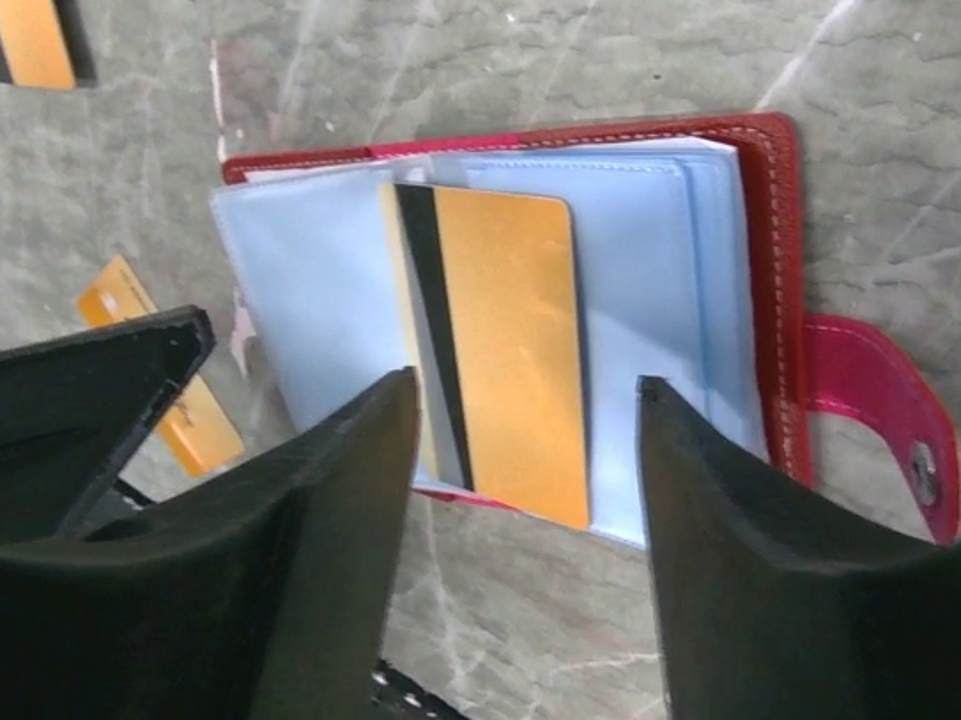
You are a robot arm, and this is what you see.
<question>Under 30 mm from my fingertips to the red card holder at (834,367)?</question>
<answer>Nope.</answer>
